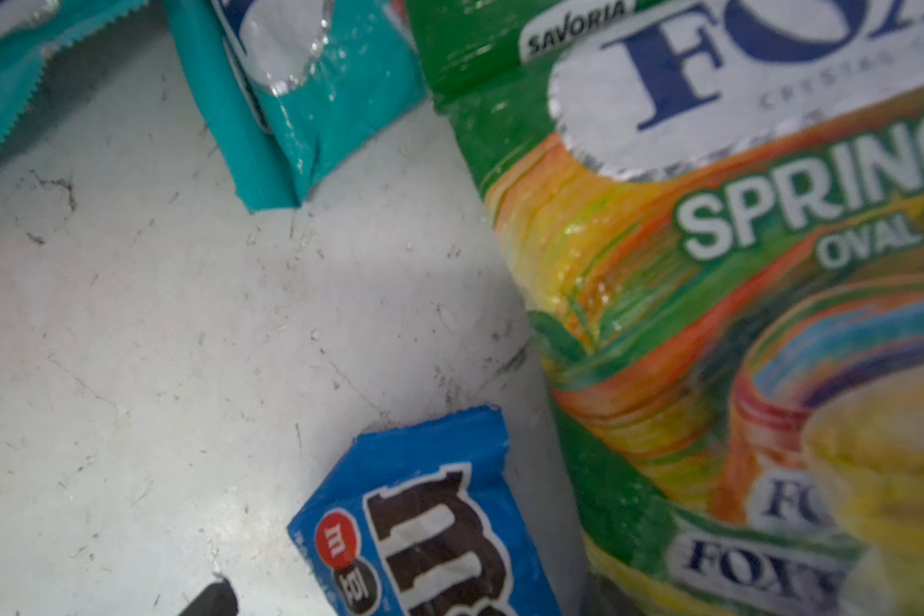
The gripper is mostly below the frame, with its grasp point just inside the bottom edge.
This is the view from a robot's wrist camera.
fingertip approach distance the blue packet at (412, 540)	0.9 cm.
